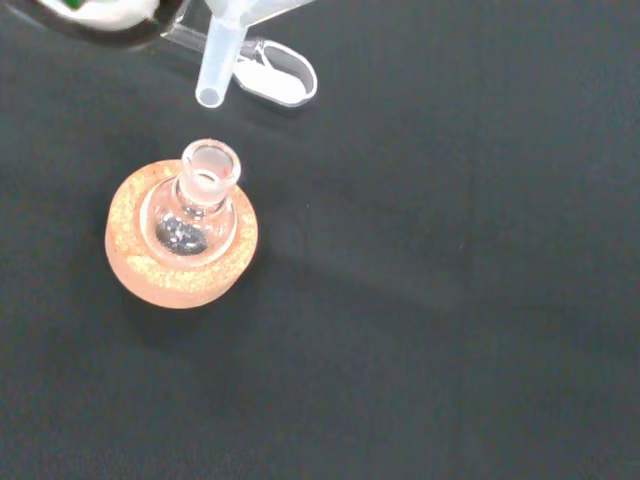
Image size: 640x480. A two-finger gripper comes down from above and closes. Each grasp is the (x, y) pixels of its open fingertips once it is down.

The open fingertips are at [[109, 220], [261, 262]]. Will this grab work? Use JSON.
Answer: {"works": false, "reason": "misses"}

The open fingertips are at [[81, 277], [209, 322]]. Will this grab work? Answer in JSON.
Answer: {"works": false, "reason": "slips"}

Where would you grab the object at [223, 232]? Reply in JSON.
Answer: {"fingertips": [[123, 166], [260, 233]]}

